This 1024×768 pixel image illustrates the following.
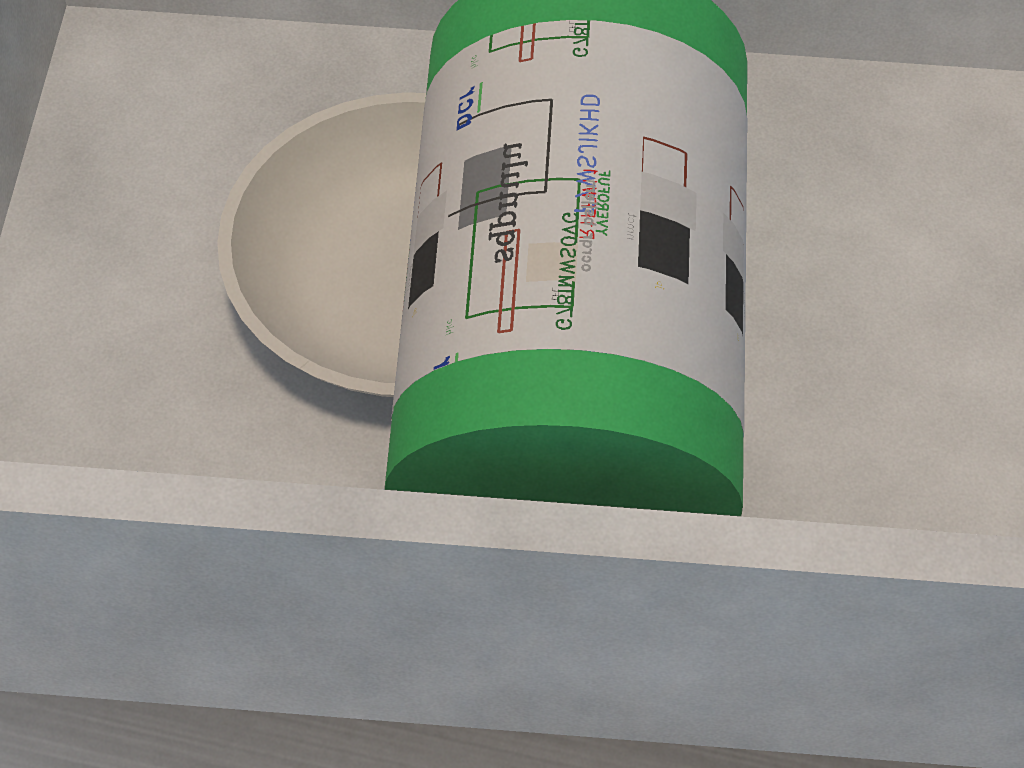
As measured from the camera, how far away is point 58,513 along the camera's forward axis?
1.081 ft

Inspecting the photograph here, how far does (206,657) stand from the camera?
0.37 meters

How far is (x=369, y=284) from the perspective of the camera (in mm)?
443

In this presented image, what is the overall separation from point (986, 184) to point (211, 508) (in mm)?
228

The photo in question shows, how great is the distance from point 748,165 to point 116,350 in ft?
0.52

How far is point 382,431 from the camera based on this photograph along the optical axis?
0.42 metres

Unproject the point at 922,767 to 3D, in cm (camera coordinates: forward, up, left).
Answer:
(38.7, -7.7, -8.3)

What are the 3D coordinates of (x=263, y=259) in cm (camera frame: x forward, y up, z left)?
(43.8, 2.8, 5.7)

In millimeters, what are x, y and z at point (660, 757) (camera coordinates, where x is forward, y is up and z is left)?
(387, -75, -30)

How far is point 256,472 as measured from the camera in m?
0.42

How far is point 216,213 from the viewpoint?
1.507 feet

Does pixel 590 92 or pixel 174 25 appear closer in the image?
pixel 590 92

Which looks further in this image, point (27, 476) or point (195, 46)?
point (195, 46)

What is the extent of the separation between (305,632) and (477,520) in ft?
0.16

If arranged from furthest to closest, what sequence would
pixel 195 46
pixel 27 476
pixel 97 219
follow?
pixel 195 46, pixel 97 219, pixel 27 476

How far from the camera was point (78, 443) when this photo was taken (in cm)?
42.2

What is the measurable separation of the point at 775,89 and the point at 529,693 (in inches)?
7.30

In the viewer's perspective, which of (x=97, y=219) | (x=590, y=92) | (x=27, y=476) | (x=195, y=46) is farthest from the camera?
(x=195, y=46)

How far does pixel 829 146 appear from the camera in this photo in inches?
18.69

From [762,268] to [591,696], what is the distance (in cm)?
12.7

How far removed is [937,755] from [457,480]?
0.375 feet

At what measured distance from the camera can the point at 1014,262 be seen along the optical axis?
45.5 centimetres
